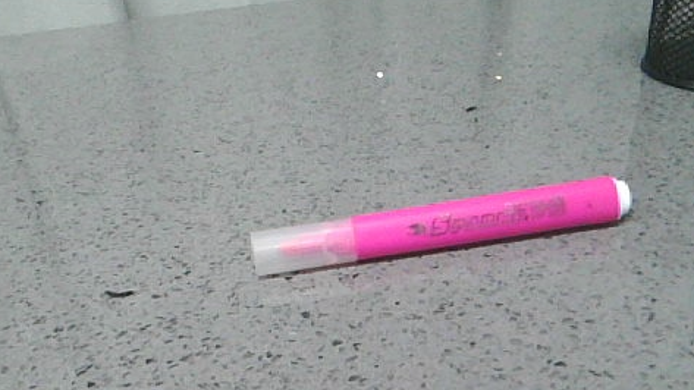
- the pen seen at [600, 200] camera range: 10 in.
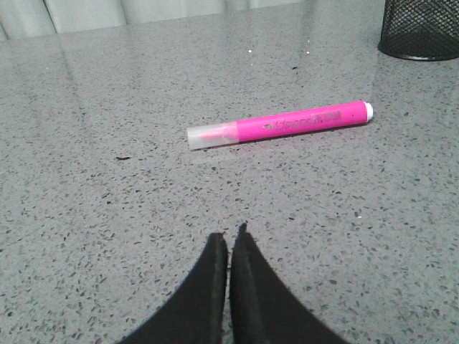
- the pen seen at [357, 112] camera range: 10 in.
